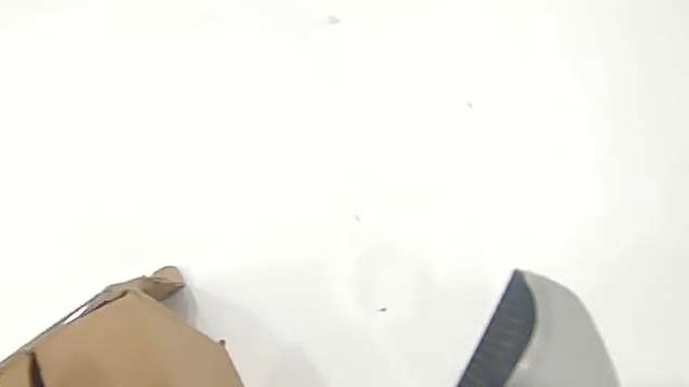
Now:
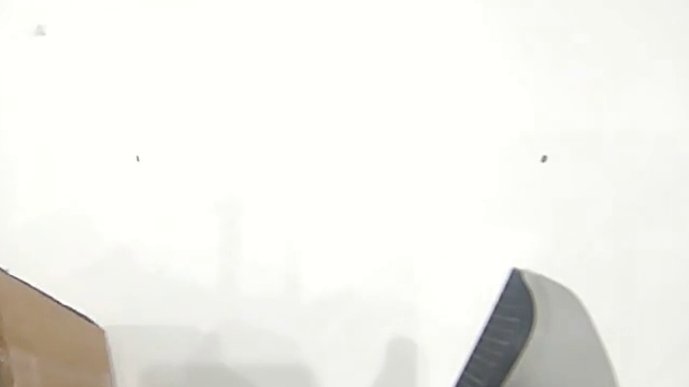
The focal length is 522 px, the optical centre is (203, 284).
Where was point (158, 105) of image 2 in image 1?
[492, 54]
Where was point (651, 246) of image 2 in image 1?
out of view
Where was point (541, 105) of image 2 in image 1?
out of view
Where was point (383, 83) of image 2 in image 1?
out of view
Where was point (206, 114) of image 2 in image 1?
[550, 53]
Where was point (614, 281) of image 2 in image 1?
out of view
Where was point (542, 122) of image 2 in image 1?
out of view
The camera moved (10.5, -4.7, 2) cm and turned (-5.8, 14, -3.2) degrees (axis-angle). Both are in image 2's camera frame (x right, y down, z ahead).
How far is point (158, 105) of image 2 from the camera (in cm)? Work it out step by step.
Same point in image 1: (492, 54)
Lens distortion: small
With the camera's turn undone = (492, 54) rotated by (5.8, -14, 3.2) degrees = (364, 27)
Shift in x = 364 - 158 = 206 px
Pixels from centre = 364 - 203 = 161 px
Depth = (focal length * move right - pixels from centre * move ahead) / shift = (522 * 10.5 - 161 * 2) / 206 = (5481 - 322) / 206 = 5159 / 206 = 25.0 cm
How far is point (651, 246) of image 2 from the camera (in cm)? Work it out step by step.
Same point in image 1: out of view, so can't triangulate
Depth ~ 18.6 cm
